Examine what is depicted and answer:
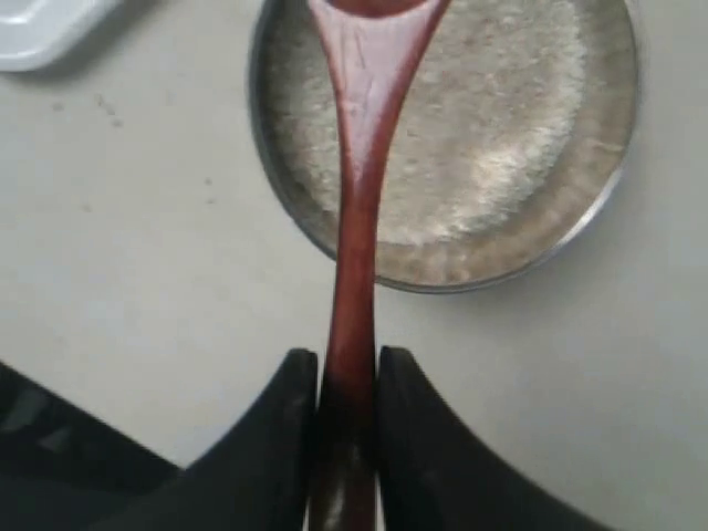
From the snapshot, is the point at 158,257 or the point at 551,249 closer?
the point at 551,249

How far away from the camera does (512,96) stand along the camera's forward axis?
0.211 metres

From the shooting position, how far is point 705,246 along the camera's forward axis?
0.979 ft

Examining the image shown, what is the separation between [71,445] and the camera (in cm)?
28.2

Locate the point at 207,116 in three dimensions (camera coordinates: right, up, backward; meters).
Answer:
(-0.062, 0.054, -0.233)

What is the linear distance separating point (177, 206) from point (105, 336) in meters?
0.074

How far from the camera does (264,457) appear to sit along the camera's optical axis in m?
0.075

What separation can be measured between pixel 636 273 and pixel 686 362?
0.072m

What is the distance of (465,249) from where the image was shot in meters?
0.228

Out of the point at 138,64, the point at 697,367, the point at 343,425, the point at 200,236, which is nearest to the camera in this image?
the point at 343,425

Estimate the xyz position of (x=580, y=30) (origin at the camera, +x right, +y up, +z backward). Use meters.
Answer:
(0.083, 0.078, -0.202)

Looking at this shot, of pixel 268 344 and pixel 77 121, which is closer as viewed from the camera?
pixel 77 121

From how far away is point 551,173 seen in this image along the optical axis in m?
0.225

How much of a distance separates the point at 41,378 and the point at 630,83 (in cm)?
28.3

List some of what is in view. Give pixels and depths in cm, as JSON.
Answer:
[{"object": "spoon", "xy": [361, 166], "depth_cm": 10.0}, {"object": "white rectangular tray", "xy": [32, 23], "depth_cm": 20.6}, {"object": "rice", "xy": [498, 132], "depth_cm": 21.5}, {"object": "bowl", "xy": [465, 166], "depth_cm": 21.7}]

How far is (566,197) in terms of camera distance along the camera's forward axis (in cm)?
21.5

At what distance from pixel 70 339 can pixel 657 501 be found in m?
0.365

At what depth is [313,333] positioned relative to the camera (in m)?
0.275
